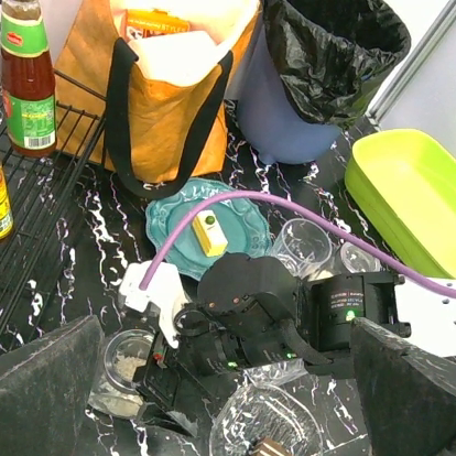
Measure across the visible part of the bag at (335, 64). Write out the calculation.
True size ≈ 18.5 cm
Endpoints: (274, 64), (397, 64)
Apparent size = 397 − 274 = 123 px
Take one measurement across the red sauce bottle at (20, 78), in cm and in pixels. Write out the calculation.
True size ≈ 5.0 cm
Endpoints: (1, 79), (54, 78)
Apparent size = √((54 − 1)² + (79 − 78)²) = 53 px
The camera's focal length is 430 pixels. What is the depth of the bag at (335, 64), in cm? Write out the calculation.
Distance from the camera = focal length × true size ÷ apparent size = 430 × 18.5 ÷ 123 = 64.7 cm
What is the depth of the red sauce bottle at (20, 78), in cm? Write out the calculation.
Distance from the camera = focal length × true size ÷ apparent size = 430 × 5.0 ÷ 53 = 40.6 cm
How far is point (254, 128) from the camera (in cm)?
80.0
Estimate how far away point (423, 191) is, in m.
0.963
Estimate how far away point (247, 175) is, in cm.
81.1
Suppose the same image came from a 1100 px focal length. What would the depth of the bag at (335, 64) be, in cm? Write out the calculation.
Distance from the camera = focal length × true size ÷ apparent size = 1100 × 18.5 ÷ 123 = 165.4 cm
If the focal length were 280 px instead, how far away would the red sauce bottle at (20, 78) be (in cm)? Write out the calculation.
Distance from the camera = focal length × true size ÷ apparent size = 280 × 5.0 ÷ 53 = 26.4 cm
